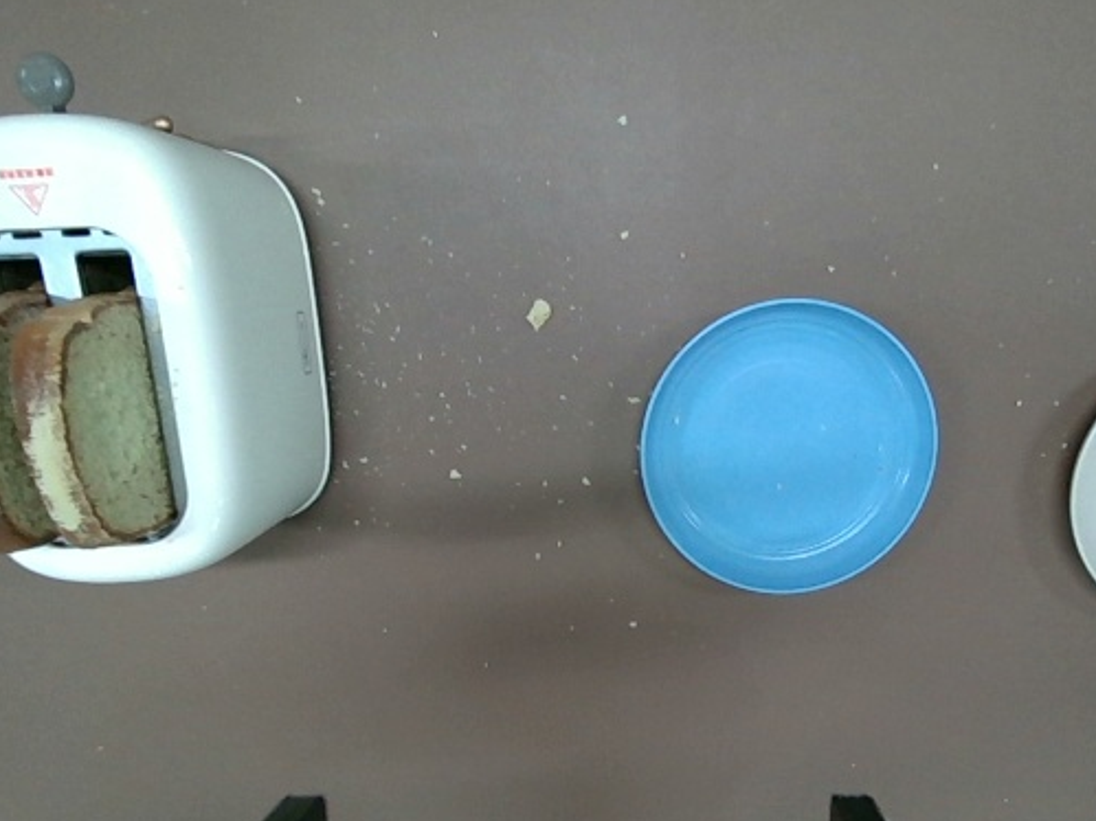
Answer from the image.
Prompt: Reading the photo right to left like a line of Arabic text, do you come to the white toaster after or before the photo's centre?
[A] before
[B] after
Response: B

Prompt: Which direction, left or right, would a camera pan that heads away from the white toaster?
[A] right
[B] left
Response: A

